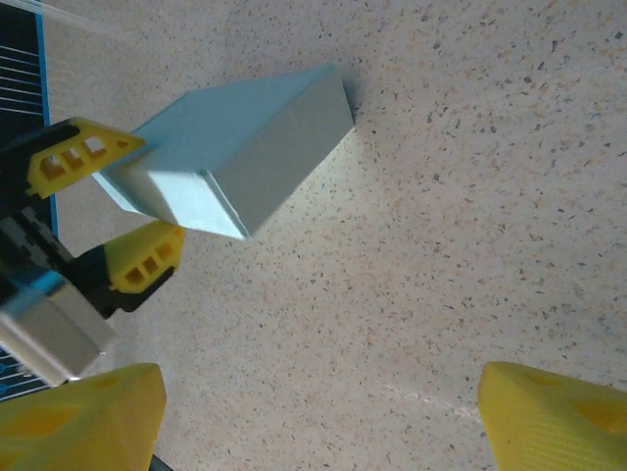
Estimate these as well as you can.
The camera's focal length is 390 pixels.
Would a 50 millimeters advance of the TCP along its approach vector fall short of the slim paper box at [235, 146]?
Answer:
Yes.
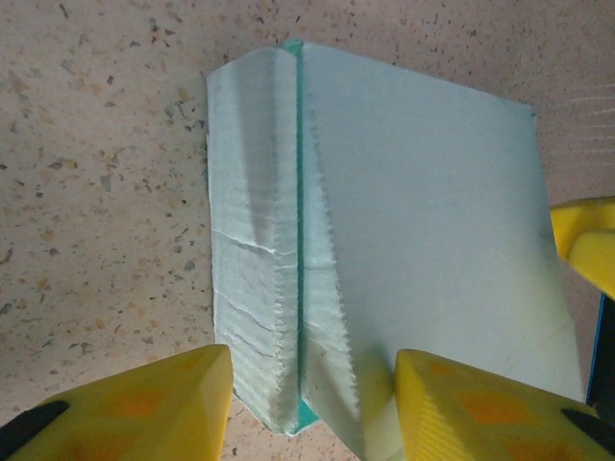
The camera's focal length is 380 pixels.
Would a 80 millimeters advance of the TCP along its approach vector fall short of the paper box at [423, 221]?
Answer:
No.
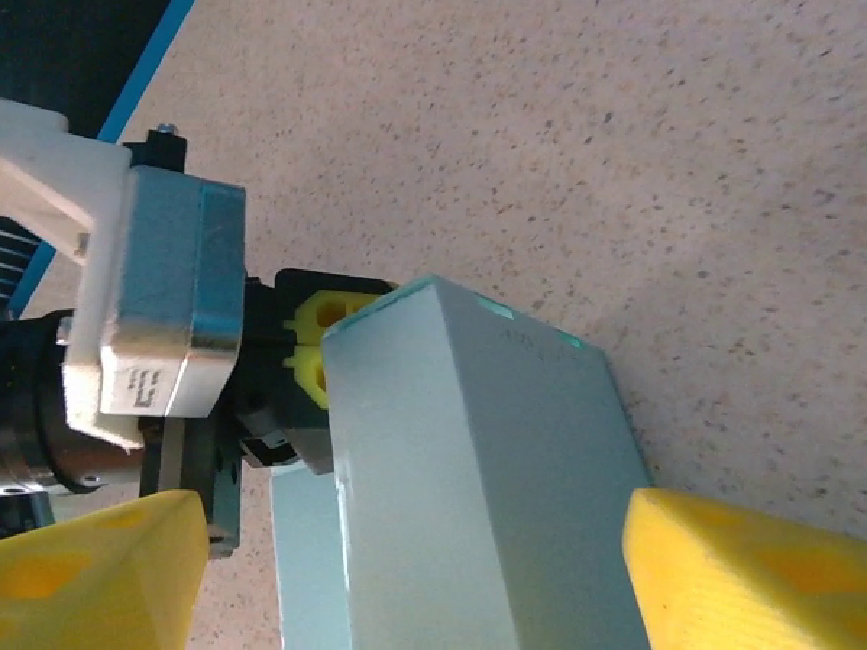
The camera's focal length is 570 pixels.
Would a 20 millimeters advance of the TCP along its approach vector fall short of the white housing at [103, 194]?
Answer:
Yes.
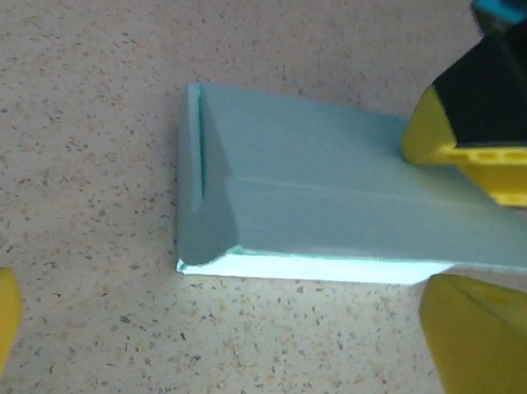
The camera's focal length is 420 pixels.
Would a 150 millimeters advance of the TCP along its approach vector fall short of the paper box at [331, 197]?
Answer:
No.
